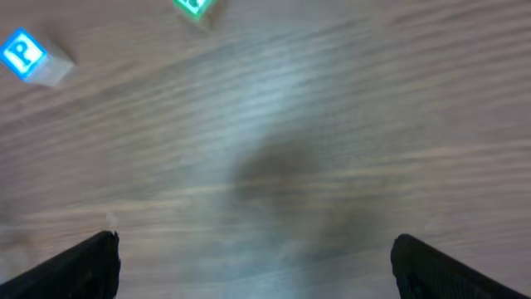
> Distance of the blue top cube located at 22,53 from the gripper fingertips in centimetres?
24.3 centimeters.
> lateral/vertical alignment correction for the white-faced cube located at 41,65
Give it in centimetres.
17.5 centimeters left, then 4.3 centimeters up.
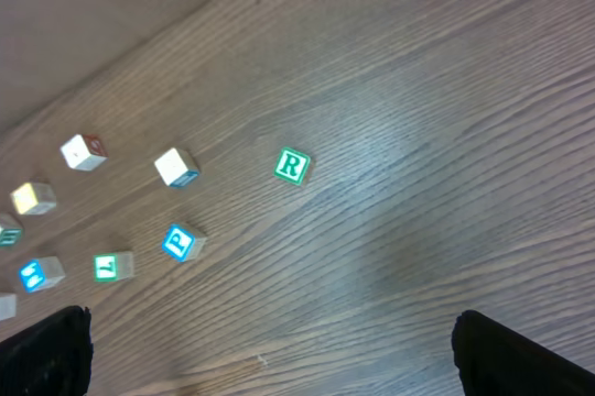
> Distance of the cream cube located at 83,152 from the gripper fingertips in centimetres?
39.2 centimeters.
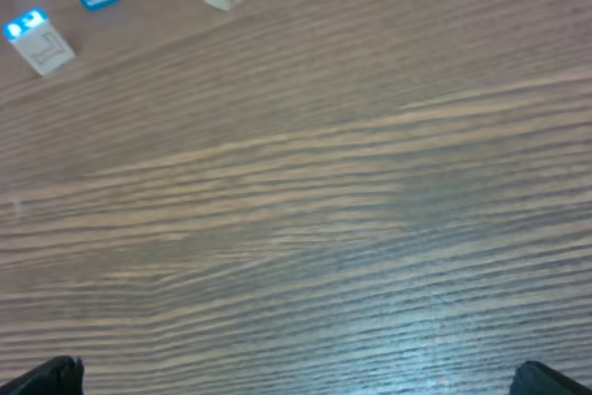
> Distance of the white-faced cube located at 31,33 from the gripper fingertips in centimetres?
32.0 centimeters.
